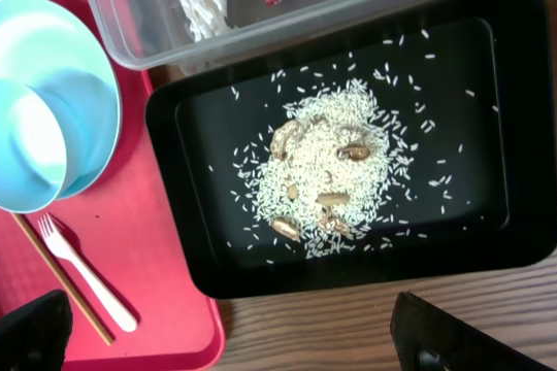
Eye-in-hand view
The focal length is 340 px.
Of the red tray at (118,216) and the white plastic fork at (61,248), the one with less distance to the fingertips is the red tray.
In image space, the end effector points at the bowl at (26,42) after moving up.
Laterally, the bowl at (26,42) lies away from the gripper tips by 0.193 m to the left.
